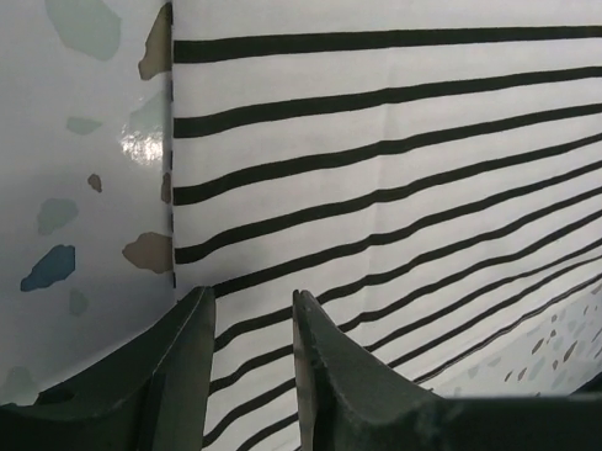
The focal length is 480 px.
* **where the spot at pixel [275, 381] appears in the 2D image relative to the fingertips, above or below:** below
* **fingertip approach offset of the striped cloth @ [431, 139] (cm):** 6.8
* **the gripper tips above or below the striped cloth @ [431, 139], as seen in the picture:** below
